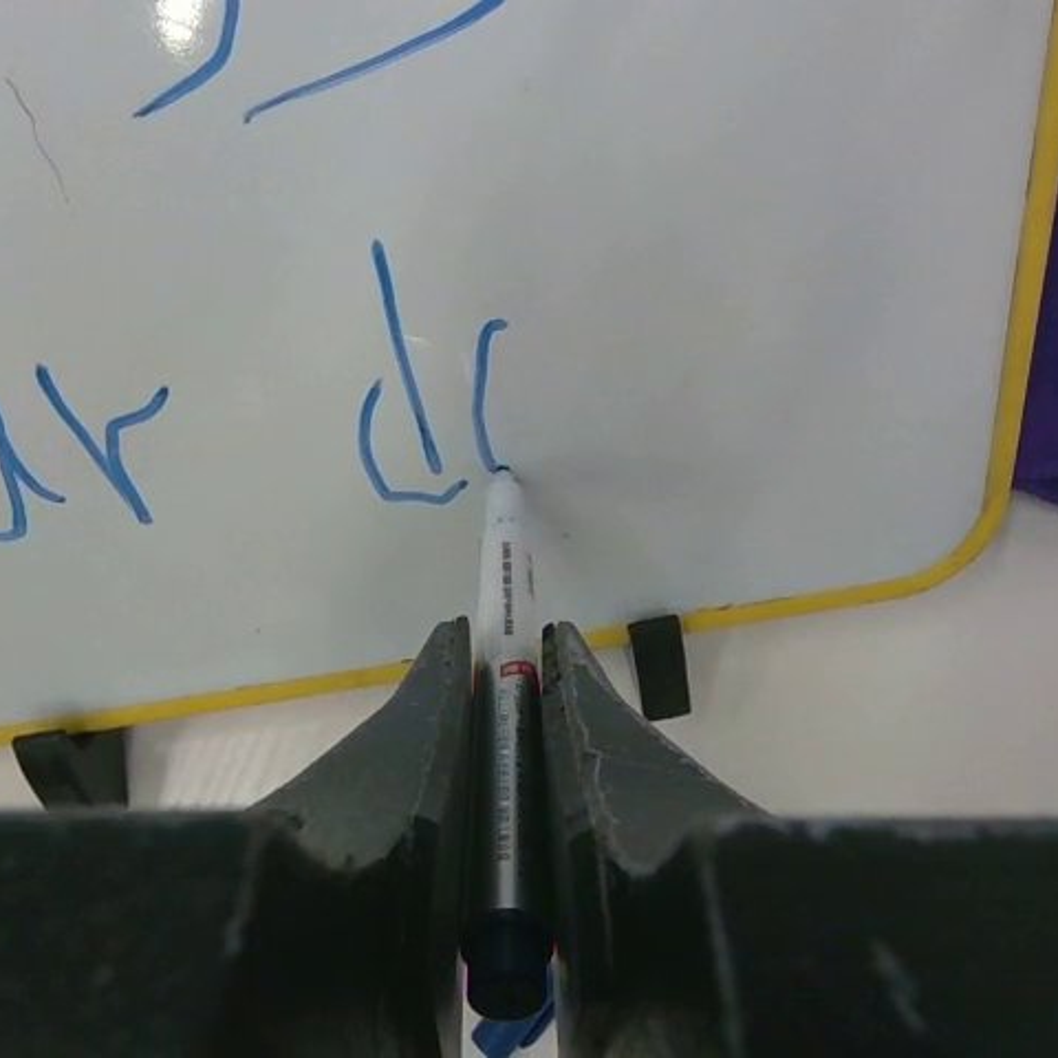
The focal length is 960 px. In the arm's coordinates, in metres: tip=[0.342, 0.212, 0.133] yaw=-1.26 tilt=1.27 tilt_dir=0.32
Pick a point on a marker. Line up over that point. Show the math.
Marker: at (505, 585)
Where the gripper would land: (509, 639)
Error right in the image ≈ -0.001 m
Error up in the image ≈ 0.011 m
Image right, in the arm's axes = (cos(yaw), sin(yaw)) = (cos(-1.26), sin(-1.26)) = (0.306, -0.952)
Image up, in the arm's axes = (-sin(yaw), cos(yaw)) = (0.952, 0.306)
Move = error right × image right + error up × image up = -0.001 × (0.306, -0.952) + 0.011 × (0.952, 0.306) = (0.010, 0.004) m
Target = tip + move = (0.342, 0.212) + (0.010, 0.004) = (0.352, 0.216) m
Distance to move = √(0.010² + 0.004²) = 0.011 m
Lined up already (within 0.02 m)? 0.011 < 0.02, so yes
